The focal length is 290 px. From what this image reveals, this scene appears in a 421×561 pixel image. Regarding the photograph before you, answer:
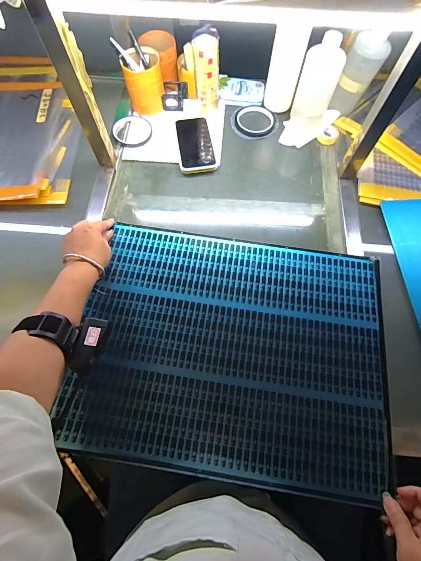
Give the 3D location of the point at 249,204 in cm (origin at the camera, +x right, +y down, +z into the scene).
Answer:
(7.9, -15.5, 57.8)

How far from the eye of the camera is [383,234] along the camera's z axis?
55.4 centimetres

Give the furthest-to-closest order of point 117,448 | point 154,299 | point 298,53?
point 298,53, point 154,299, point 117,448

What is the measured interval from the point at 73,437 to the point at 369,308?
0.506 m

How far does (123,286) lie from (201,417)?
0.836 feet

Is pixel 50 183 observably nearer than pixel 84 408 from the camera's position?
No

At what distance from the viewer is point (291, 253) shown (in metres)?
0.533

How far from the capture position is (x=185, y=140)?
62.0 cm

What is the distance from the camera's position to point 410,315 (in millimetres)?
493

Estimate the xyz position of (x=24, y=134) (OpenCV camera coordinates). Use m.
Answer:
(-0.405, -0.317, 0.621)

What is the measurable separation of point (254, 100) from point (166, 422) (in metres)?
0.699

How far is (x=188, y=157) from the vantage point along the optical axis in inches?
23.52

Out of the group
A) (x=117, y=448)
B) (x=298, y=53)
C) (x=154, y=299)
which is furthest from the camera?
(x=298, y=53)

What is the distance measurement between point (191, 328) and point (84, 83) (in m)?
0.432

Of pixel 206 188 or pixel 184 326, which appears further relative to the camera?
pixel 206 188

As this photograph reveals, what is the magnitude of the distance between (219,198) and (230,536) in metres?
0.514

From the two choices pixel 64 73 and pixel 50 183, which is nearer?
pixel 64 73

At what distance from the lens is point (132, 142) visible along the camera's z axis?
635mm

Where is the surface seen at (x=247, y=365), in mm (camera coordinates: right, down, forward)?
(59, 136, 458)

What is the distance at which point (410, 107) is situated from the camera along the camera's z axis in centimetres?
67.7

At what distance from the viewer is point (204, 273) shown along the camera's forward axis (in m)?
0.517

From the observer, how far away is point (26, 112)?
25.45 inches

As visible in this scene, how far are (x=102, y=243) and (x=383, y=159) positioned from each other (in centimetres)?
60.5
